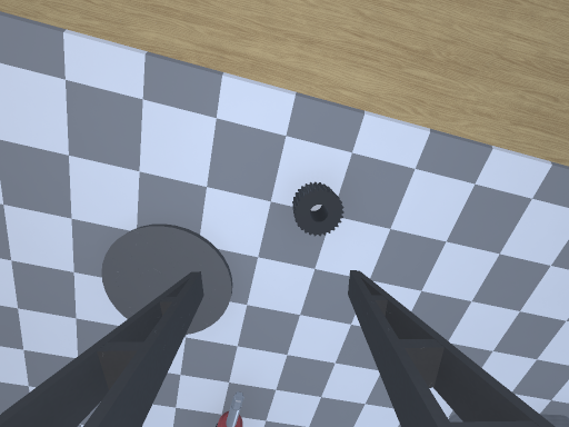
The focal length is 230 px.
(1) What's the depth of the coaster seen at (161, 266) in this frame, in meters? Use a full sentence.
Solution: The camera sees the coaster seen at (161, 266) at a depth of 0.159 meters.
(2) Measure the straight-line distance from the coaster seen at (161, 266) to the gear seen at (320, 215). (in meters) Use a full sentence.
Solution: The estimated distance from the gear seen at (320, 215) to the coaster seen at (161, 266) is 0.113 meters.
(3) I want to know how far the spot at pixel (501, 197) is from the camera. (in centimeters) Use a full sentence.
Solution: Relative to the camera, the spot at pixel (501, 197) sits at a depth of 15.1 centimeters.
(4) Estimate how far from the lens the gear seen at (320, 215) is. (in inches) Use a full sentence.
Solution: The camera is separated from the gear seen at (320, 215) by 5.6 inches.
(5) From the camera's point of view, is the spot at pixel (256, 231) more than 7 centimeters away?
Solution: yes
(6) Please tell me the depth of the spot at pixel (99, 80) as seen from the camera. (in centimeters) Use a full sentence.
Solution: In camera coordinates, the spot at pixel (99, 80) has a depth of 12.7 centimeters.
